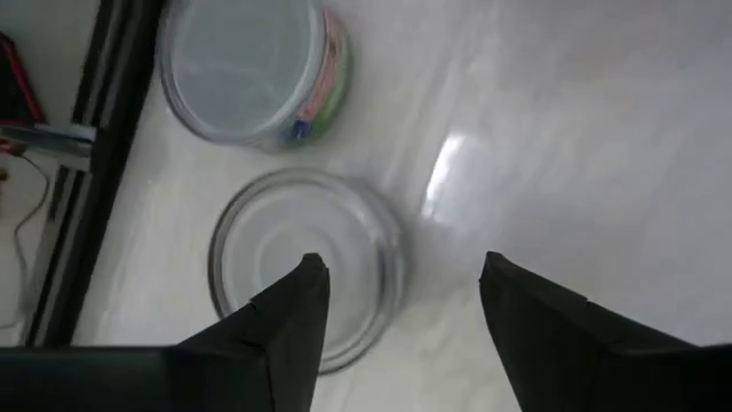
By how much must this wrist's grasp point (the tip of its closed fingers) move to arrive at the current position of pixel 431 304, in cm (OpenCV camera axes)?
(1.7, 2.2, 5.1)

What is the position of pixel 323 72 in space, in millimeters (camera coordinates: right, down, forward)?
(-19, -56, 150)

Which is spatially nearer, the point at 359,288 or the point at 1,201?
the point at 359,288

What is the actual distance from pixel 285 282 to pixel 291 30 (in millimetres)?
106

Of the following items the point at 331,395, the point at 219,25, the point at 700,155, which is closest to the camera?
the point at 700,155

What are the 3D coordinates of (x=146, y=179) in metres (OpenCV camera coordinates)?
(-0.125, -0.017, 0.206)

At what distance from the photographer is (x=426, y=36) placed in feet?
0.531

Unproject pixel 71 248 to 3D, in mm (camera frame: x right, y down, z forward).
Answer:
(-169, 22, 208)

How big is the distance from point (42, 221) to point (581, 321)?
0.870 feet

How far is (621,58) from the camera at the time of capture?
0.455ft

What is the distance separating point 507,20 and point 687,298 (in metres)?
0.126

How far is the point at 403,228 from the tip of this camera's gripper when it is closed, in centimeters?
5.7

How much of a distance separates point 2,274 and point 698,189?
1.159 ft

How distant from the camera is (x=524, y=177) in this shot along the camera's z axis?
0.490 feet

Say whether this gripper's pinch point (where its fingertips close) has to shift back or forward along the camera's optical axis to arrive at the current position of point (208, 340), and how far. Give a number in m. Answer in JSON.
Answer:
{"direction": "back", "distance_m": 0.050}

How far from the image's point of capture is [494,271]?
0.307ft

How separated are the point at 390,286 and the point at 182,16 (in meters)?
0.148

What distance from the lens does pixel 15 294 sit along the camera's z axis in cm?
21.7

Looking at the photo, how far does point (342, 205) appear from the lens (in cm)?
17.1

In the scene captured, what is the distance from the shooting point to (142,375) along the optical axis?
0.036 metres

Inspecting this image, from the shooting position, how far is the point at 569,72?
0.144 metres

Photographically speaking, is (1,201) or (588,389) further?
(1,201)

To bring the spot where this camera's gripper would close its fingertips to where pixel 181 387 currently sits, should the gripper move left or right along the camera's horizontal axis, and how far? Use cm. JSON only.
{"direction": "left", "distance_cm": 3.0}

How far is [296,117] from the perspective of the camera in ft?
0.500

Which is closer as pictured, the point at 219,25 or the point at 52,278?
the point at 219,25

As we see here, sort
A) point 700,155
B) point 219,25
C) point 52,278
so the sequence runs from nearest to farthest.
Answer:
point 700,155
point 219,25
point 52,278

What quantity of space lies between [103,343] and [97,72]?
154 millimetres
